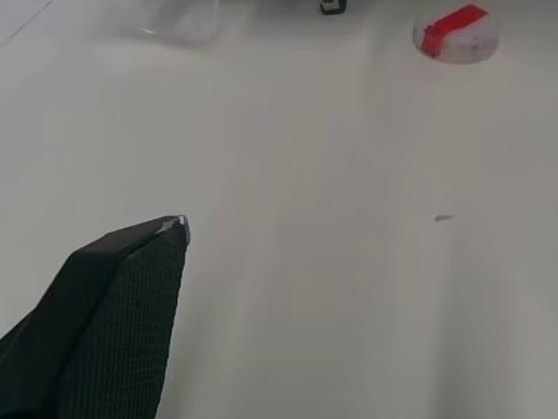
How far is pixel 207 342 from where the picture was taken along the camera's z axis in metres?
0.184

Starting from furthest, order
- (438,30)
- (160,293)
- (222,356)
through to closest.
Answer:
(438,30) > (222,356) > (160,293)

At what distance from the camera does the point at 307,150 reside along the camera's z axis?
0.235 metres

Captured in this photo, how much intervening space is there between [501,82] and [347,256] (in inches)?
4.83

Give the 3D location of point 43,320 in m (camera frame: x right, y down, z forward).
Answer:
(-0.026, 0.012, 0.069)

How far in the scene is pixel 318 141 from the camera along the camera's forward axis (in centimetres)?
23.8

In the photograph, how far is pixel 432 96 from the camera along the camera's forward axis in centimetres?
25.4

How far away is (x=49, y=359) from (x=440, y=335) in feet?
0.459

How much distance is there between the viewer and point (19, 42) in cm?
29.6

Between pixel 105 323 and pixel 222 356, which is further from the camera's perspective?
pixel 222 356

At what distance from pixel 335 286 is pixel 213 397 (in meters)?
0.052

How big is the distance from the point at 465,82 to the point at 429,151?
0.052 m

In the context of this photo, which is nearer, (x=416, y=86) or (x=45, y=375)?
(x=45, y=375)

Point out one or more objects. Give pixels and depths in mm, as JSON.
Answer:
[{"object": "red-and-white cap", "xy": [456, 33], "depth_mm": 255}]

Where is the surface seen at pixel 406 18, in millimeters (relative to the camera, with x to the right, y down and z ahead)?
(65, -98, 292)

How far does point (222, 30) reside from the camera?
289 millimetres

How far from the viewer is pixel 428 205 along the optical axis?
8.36 inches

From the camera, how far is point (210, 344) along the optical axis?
184 mm
